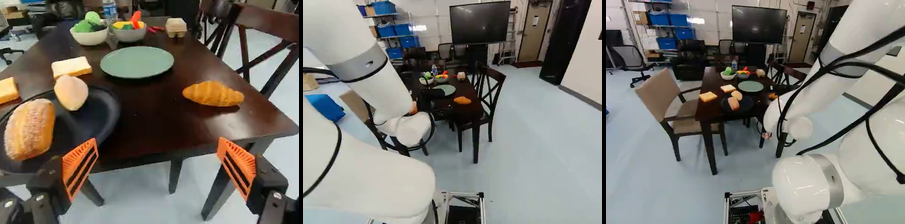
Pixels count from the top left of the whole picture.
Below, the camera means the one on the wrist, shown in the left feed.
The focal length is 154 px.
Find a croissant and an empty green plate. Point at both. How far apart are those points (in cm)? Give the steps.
Croissant: at (212, 94), depth ≈ 35.1 cm
Empty green plate: at (138, 62), depth ≈ 53.9 cm
Offset across the image ≈ 23.2 cm
Depth offset = 53.9 - 35.1 = 18.8 cm
Distance = sqrt(offset across the image^2 + depth offset^2) = sqrt(23.2^2 + 18.8^2) = 29.9 cm
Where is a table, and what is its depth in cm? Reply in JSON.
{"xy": [155, 108], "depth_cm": 36.2}
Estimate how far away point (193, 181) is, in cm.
90.1
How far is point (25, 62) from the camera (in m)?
0.517
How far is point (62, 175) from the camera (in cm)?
11.6
